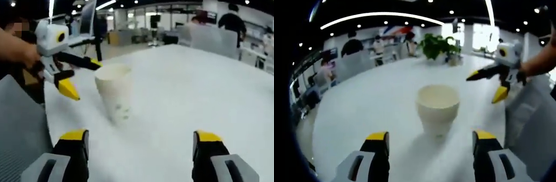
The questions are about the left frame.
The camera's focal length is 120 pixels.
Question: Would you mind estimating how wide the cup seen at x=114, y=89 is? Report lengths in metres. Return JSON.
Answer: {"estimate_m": 0.057}

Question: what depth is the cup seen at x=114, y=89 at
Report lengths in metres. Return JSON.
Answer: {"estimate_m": 0.191}

